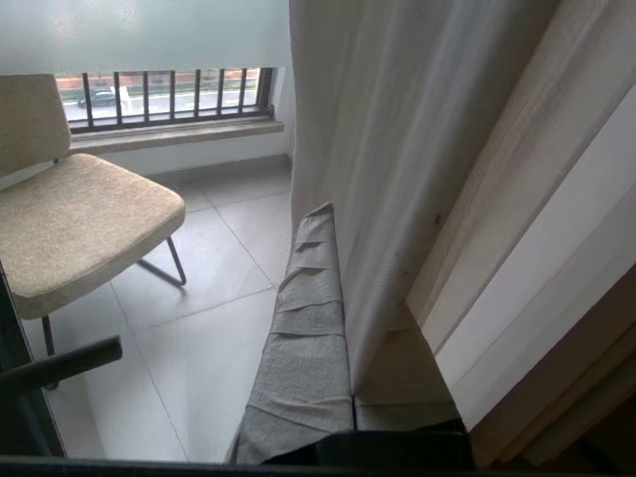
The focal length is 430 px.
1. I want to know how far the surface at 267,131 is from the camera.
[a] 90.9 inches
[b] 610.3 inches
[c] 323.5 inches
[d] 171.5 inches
a
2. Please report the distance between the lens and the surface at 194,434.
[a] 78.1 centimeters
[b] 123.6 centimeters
b
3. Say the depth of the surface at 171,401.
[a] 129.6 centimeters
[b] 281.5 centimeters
a
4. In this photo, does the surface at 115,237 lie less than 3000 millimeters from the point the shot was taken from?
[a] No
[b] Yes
b
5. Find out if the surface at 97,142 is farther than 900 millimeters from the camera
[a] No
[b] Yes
b
